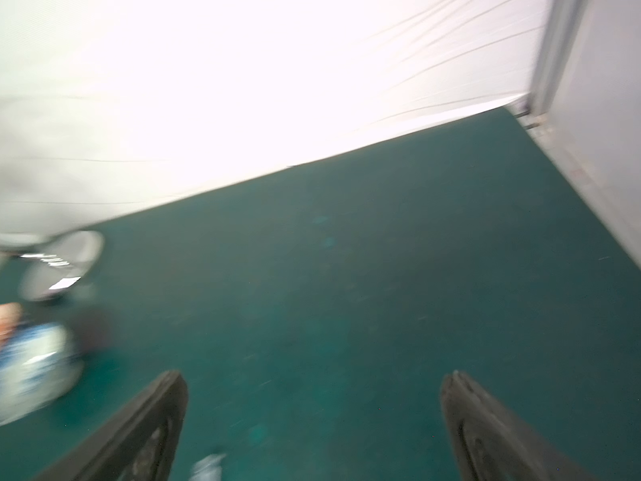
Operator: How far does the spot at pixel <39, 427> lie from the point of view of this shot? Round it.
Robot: About 14 inches
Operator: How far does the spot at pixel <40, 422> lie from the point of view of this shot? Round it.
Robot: About 14 inches
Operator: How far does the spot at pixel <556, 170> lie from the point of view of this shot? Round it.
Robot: About 14 inches
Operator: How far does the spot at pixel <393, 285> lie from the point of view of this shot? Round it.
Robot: About 13 inches
